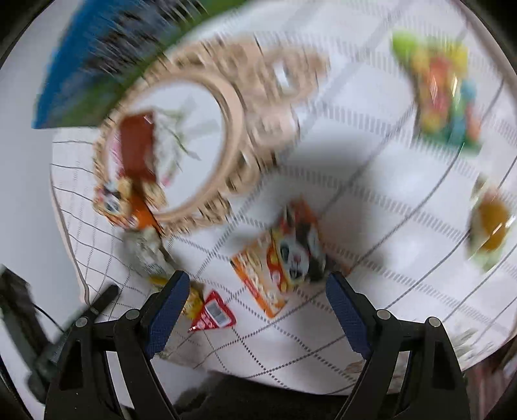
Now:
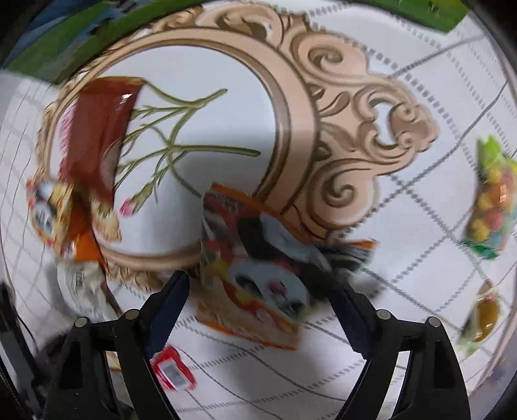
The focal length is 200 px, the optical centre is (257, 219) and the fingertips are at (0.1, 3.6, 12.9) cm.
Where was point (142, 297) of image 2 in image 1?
[187, 242]
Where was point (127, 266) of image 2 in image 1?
[173, 220]
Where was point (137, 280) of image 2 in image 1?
[181, 227]
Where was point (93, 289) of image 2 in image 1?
[153, 249]
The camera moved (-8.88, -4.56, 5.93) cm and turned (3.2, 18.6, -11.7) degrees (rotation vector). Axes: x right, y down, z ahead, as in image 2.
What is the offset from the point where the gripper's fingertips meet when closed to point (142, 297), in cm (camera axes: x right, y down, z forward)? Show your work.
Match in image 1: (187, 242)
Lens distortion: too large to triangulate
Depth ≈ 11.7 cm
Right of the camera ≈ -8.1 cm
Down from the camera ≈ 5.6 cm
From the fingertips = (right, down, depth) - fingertips = (-8.1, 5.6, 11.7) - (0.1, 3.6, 12.9) = (-8.2, 2.0, -1.2) cm
Would closing now pinch that exact spot? no
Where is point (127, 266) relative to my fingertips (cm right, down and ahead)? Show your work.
Match in image 1: (173, 220)
Lens distortion: too large to triangulate
Depth ≈ 11.1 cm
Right of the camera ≈ -8.8 cm
Down from the camera ≈ 3.2 cm
From the fingertips = (right, down, depth) - fingertips = (-8.8, 3.2, 11.1) - (0.1, 3.6, 12.9) = (-8.9, -0.4, -1.8) cm
Would closing now pinch that exact spot? no
